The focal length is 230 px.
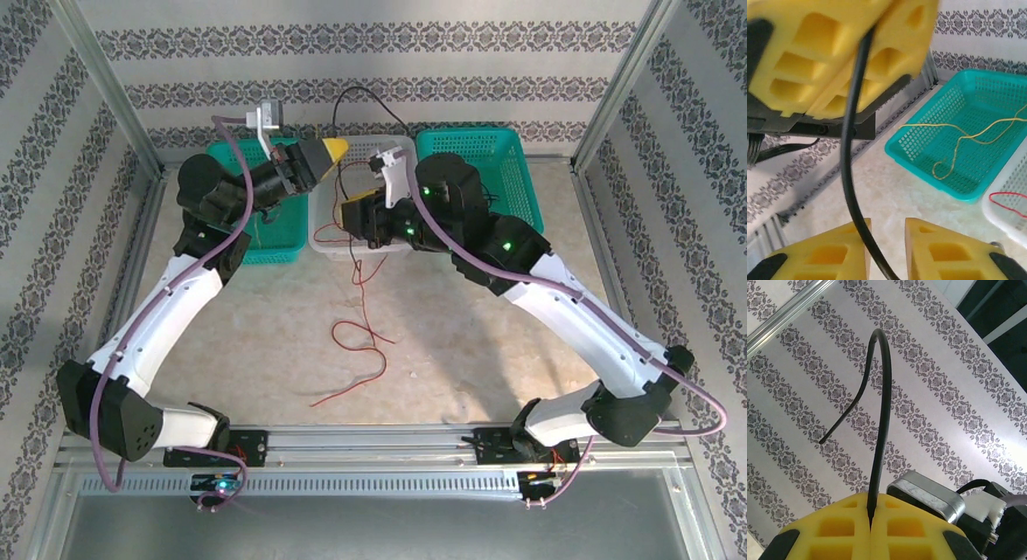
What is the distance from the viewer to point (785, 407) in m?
0.72

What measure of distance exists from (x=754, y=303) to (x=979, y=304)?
246.2 centimetres

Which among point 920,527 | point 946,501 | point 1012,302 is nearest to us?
point 920,527

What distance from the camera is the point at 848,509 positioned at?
0.246 ft

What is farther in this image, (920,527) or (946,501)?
(946,501)

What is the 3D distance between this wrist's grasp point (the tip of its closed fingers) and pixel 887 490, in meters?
0.05

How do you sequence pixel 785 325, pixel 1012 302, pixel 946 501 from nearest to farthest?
pixel 946 501 < pixel 785 325 < pixel 1012 302

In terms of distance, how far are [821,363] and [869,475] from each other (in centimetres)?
39.3

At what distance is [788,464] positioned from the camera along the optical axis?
0.73 meters

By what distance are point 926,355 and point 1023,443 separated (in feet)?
1.37

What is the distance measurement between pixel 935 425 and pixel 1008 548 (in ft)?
1.85

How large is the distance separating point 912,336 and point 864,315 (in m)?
0.17

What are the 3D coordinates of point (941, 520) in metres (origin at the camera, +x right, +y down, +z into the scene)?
(0.016, 0.031, 0.070)

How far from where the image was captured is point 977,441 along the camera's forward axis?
0.76 meters

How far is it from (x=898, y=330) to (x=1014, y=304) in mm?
2175

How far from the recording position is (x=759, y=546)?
64.9 centimetres

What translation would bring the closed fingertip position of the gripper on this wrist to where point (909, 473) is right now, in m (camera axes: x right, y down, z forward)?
(0.021, 0.000, 0.057)

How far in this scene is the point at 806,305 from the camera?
0.71 m

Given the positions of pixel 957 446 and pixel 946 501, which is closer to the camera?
pixel 946 501

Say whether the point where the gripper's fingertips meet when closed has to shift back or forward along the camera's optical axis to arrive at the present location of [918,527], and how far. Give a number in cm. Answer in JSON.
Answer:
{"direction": "back", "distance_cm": 2.3}

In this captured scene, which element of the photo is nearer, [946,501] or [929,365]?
[946,501]

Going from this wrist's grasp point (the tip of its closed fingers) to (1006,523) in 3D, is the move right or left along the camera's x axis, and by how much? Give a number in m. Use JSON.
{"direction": "right", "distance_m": 0.106}

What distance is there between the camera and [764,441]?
0.72 meters

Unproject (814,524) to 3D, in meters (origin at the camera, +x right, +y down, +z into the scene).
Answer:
(-0.021, 0.030, 0.065)

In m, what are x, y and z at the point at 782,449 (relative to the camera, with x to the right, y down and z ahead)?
(-0.343, 0.095, 0.726)

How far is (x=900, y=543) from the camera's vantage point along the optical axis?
0.193ft

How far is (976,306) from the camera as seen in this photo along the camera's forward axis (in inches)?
99.93
